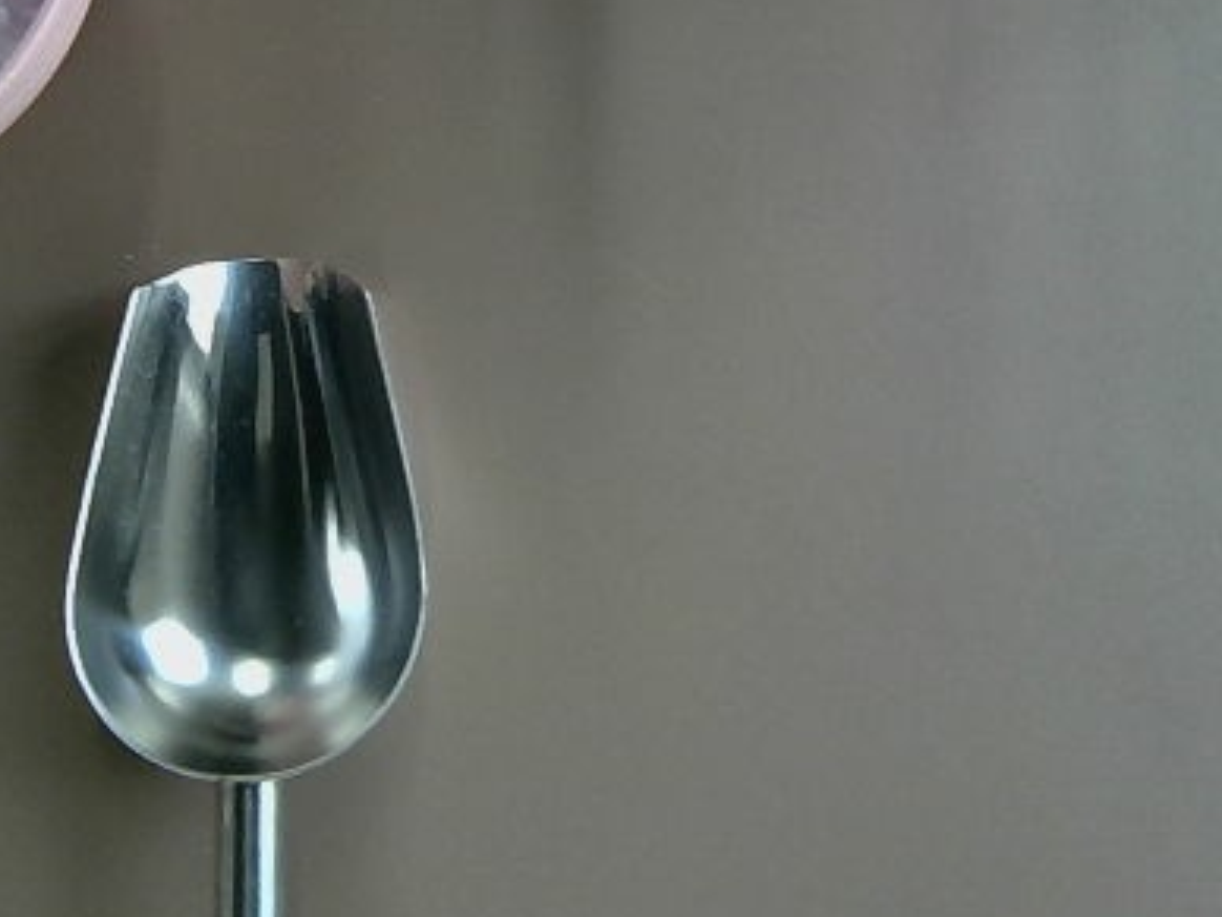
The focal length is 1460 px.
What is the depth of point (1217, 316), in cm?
42.9
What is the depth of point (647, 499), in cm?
43.1
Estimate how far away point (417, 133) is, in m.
0.440
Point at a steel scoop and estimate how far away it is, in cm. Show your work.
Pixel: (247, 534)
Edges: (68, 639), (396, 698)
Size in pixels = √((396 - 68)² + (698 - 639)²) = 333 px
Physical size ≈ 9.0 cm
Distance = focal length × physical size / size in pixels = 1460 × 9.0 / 333 = 39.5 cm
